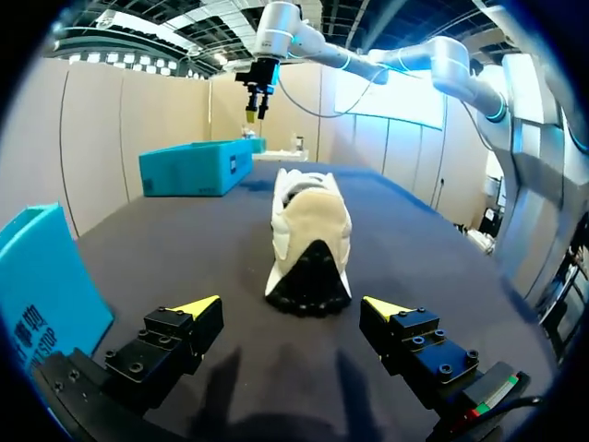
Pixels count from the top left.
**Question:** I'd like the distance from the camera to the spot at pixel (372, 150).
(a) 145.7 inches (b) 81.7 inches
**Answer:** b

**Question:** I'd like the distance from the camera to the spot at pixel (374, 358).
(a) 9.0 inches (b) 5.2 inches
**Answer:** b

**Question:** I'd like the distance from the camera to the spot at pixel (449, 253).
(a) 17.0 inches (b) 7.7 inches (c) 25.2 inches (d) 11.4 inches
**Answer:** d

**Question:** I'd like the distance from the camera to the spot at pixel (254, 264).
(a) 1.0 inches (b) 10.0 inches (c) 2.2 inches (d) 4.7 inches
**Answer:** b

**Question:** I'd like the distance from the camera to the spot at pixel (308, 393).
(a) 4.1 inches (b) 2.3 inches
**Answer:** a

